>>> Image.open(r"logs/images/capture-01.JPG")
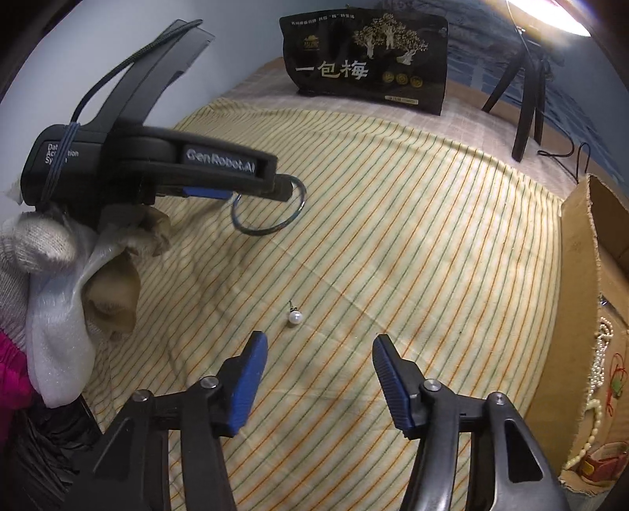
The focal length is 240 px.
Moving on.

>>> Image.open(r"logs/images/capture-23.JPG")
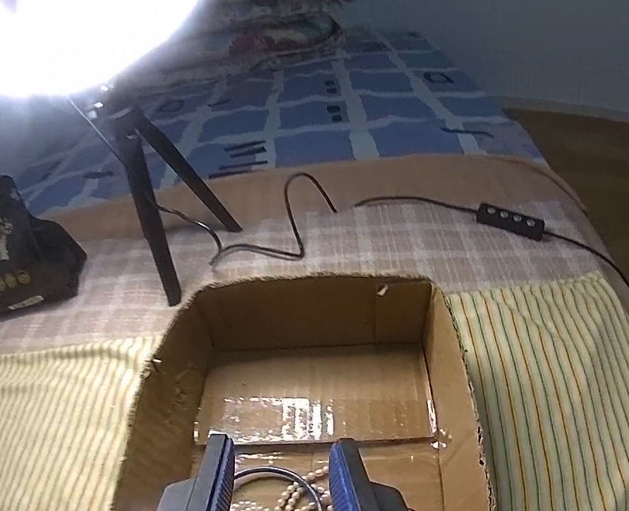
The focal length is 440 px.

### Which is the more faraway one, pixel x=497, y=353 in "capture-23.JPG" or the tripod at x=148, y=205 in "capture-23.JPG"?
The tripod at x=148, y=205 in "capture-23.JPG" is further.

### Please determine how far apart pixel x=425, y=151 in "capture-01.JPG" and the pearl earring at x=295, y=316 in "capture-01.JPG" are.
Around 20.5 centimetres.

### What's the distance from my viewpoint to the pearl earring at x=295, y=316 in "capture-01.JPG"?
It's 15.6 centimetres away.

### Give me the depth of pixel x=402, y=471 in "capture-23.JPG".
Roughly 22.6 centimetres.

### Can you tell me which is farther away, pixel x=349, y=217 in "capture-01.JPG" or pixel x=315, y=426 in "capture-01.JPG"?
The farther one is pixel x=349, y=217 in "capture-01.JPG".

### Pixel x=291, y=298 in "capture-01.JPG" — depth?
I'd say 16.6 centimetres.

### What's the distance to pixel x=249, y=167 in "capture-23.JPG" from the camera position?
59.2 centimetres or so.

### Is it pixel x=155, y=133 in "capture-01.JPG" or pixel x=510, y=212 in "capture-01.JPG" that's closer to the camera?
Pixel x=155, y=133 in "capture-01.JPG" is nearer the lens.

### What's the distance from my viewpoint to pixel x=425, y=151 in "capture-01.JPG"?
Roughly 20.8 centimetres.

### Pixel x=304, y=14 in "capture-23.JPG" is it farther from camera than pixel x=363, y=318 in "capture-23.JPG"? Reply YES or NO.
YES

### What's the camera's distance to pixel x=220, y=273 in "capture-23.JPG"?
39.6 centimetres.

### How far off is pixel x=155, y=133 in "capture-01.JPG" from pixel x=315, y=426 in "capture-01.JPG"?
I get 17.1 centimetres.

